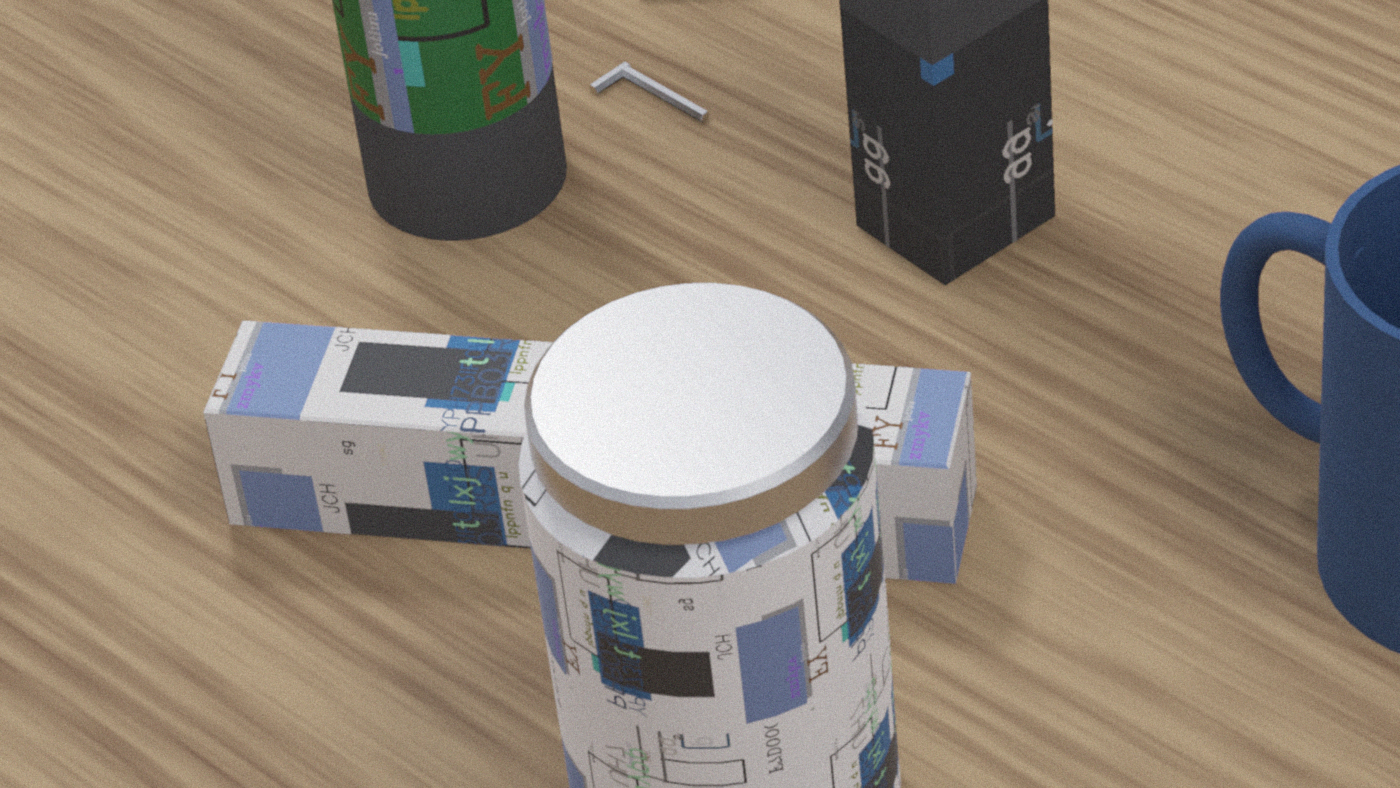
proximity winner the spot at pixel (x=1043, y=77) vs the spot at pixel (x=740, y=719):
The spot at pixel (x=740, y=719)
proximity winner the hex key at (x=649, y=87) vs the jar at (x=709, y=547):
The jar
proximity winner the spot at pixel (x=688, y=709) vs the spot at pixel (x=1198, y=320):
The spot at pixel (x=688, y=709)
